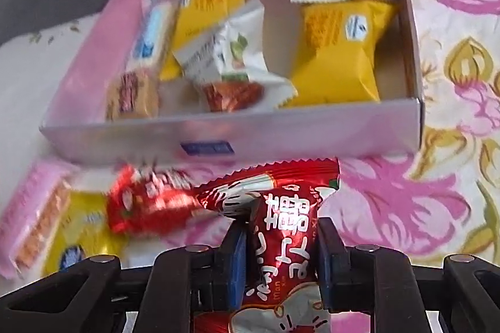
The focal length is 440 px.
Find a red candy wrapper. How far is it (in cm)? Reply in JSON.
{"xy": [148, 201], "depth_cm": 22.5}
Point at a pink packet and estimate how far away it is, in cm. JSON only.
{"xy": [21, 231], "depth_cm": 24.8}
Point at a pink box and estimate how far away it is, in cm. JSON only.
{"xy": [387, 125], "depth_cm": 22.5}
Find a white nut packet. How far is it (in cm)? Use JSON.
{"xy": [225, 65], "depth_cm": 25.1}
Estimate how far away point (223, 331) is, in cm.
11.4
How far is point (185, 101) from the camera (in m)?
0.30
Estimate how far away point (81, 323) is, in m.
0.06
